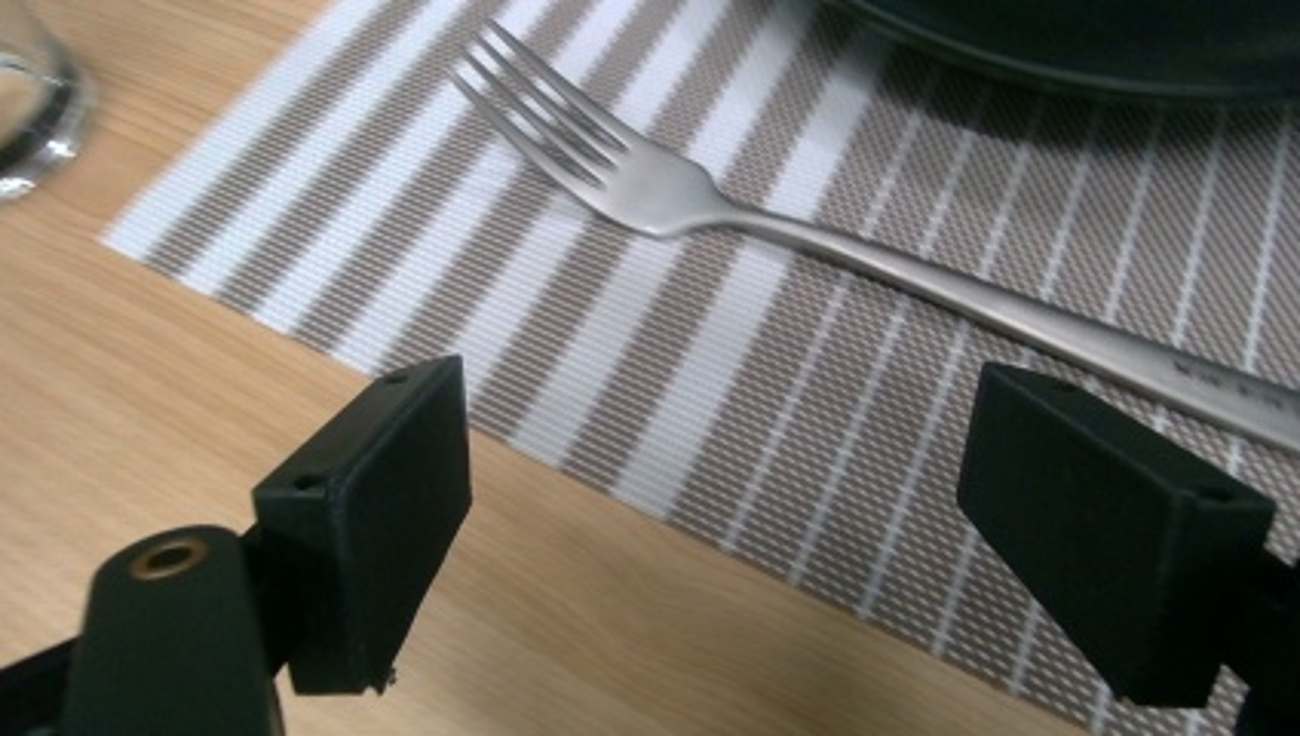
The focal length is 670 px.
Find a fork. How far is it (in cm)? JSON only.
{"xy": [798, 231], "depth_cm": 14.2}
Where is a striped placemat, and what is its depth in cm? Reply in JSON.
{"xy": [737, 381], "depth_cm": 13.3}
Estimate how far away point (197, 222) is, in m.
0.159
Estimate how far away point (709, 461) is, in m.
0.127
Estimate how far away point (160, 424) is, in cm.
13.7
